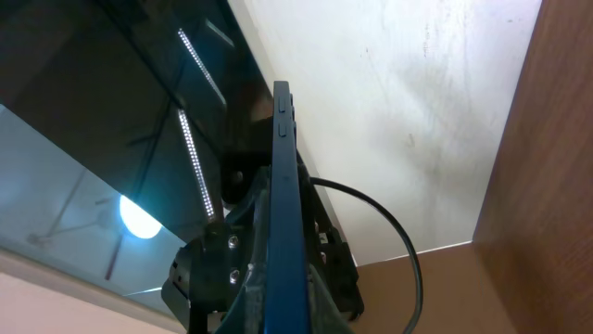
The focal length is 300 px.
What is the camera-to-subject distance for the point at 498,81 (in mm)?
483

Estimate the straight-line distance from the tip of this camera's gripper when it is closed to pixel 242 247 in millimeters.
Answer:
71

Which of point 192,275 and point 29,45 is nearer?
point 192,275

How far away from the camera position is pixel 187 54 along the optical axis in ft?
1.318

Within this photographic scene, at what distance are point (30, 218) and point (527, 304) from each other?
1048 mm

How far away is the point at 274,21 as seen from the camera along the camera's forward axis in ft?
1.306

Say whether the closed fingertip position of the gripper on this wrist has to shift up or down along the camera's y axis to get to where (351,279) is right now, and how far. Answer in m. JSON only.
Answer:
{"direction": "down", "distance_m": 0.040}

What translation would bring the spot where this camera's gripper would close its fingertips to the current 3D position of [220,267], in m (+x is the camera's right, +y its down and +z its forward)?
(-0.040, 0.022, 0.072)

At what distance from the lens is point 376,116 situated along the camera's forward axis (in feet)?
1.737

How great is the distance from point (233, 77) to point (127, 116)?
0.184 m

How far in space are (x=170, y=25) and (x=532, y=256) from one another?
74.4 cm

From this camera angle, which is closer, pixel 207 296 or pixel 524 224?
pixel 207 296

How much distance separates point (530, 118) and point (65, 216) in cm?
86.0

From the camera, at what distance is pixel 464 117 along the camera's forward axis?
53.8 centimetres

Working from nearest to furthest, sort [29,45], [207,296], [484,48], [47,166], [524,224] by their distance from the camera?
[207,296], [29,45], [484,48], [47,166], [524,224]

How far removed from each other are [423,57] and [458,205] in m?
0.465

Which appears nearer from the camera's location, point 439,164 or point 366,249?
point 439,164

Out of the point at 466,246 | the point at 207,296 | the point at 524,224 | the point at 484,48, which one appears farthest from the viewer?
the point at 466,246

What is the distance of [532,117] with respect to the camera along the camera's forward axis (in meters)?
0.473

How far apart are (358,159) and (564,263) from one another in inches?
14.83

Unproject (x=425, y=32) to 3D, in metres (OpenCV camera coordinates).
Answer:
(0.184, -0.186, 0.416)

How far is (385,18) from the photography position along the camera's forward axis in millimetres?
399

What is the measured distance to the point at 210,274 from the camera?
0.171 metres

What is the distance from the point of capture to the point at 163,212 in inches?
26.59

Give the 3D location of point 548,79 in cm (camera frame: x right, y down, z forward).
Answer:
(35.5, -12.0, 41.4)

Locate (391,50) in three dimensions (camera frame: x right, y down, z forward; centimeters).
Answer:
(14.2, -16.8, 43.6)

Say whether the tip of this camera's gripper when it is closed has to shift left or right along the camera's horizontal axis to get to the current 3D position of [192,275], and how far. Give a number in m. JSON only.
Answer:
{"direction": "left", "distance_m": 0.062}
